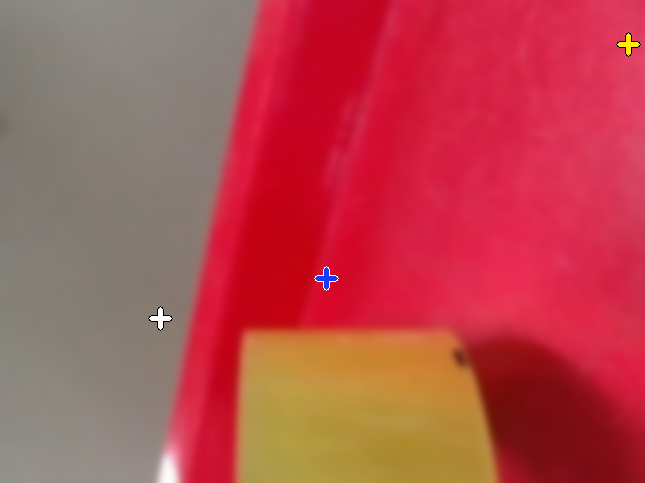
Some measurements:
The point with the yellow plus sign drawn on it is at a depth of 0.181 m.
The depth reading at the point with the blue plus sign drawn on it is 0.261 m.
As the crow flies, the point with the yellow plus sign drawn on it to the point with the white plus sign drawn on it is 0.228 m.
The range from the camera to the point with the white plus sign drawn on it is 0.341 m.
